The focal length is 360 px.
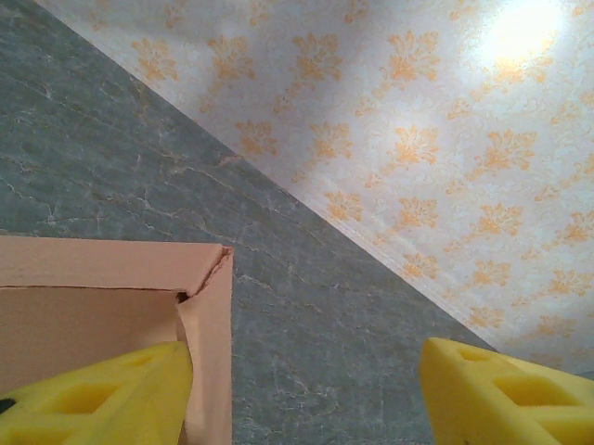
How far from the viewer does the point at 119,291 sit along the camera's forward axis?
0.093 m

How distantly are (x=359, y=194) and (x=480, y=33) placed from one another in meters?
0.212

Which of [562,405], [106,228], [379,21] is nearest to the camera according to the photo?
[562,405]

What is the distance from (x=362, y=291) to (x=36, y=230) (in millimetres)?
352

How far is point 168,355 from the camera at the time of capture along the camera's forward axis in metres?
0.082

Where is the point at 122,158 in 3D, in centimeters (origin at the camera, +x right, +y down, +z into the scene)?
(-17.9, -6.2, 36.2)

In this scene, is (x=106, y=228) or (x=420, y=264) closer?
(x=106, y=228)

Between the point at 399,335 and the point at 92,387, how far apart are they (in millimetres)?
445

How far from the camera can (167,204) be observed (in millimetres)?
364

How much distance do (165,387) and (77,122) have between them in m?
0.358

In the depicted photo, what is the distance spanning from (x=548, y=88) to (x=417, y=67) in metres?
0.121

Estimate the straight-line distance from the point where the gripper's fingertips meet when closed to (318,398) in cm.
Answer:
29.1

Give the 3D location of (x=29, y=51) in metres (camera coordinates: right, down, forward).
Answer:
(-0.274, -0.170, 0.363)

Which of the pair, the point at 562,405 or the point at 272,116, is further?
the point at 272,116

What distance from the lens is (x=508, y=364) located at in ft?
0.243

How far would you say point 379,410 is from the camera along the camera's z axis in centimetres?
38.4

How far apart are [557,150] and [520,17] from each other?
0.141 meters

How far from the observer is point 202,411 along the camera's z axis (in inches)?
4.10

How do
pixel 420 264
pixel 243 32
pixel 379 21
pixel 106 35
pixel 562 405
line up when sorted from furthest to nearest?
1. pixel 420 264
2. pixel 106 35
3. pixel 243 32
4. pixel 379 21
5. pixel 562 405

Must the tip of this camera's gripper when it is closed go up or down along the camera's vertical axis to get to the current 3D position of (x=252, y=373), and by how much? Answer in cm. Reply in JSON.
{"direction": "down", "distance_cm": 10.3}

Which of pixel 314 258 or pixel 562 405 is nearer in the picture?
pixel 562 405

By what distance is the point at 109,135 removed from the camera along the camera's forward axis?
365 millimetres

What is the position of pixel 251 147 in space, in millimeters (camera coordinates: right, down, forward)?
(-62, -90, 456)

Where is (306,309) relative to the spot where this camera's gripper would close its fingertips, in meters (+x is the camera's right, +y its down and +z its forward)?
(0.006, 0.064, 0.306)

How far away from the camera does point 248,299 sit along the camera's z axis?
1.185 ft

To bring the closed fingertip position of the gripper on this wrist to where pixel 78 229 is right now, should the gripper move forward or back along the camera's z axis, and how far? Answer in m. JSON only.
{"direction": "forward", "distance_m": 0.207}

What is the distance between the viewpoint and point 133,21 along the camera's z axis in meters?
0.390
